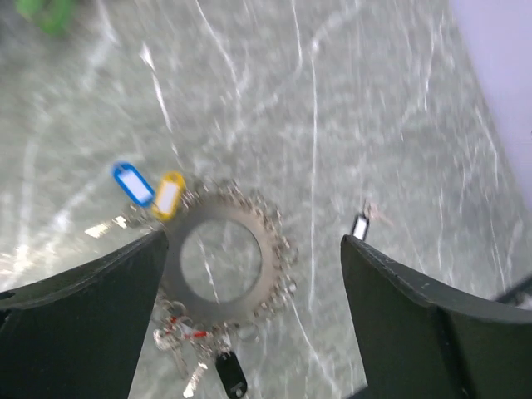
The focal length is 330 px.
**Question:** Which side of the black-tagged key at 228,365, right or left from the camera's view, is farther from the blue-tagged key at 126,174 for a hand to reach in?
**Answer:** right

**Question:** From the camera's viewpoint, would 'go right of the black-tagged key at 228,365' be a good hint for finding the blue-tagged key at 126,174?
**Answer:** no

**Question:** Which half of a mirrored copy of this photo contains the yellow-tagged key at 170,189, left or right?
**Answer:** right

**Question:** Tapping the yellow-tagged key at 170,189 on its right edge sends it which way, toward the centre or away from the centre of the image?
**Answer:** away from the centre

